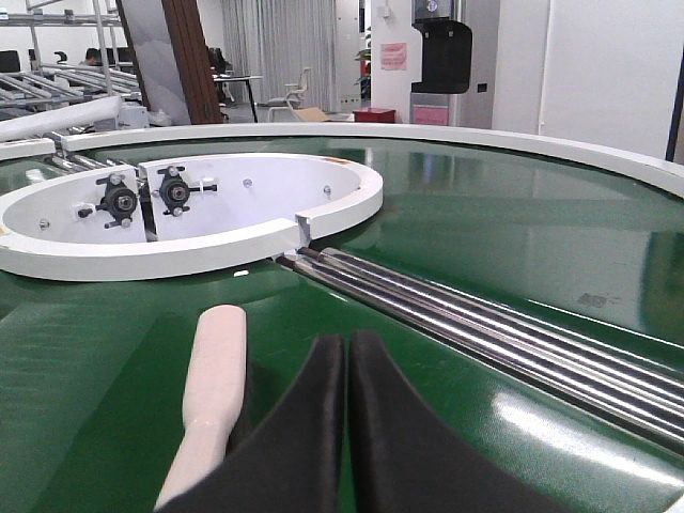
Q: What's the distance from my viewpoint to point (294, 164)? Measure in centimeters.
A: 111.4
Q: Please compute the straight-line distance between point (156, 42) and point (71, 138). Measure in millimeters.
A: 731
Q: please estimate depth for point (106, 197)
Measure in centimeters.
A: 100.8
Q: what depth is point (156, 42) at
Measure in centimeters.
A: 202.8
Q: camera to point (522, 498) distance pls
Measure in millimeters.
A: 64
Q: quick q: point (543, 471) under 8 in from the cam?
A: No
